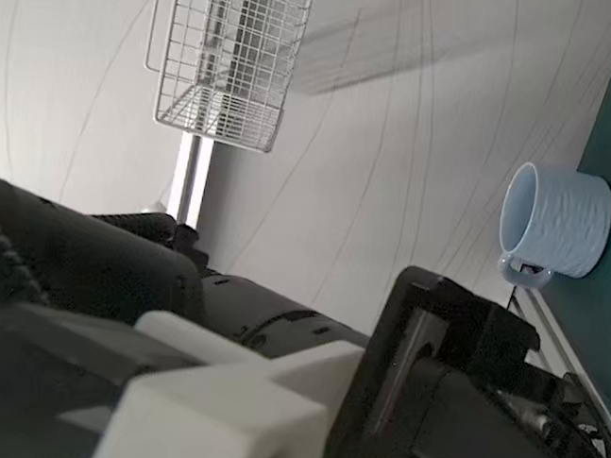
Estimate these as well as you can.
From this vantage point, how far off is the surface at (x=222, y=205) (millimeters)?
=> 746 mm
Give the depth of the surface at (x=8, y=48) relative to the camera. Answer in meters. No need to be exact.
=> 0.70 m
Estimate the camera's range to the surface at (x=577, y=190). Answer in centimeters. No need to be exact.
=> 57 cm
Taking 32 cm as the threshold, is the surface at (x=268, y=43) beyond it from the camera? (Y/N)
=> Y
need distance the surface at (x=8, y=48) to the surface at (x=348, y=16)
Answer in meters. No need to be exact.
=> 0.30 m
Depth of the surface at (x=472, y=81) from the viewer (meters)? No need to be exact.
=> 0.68 m
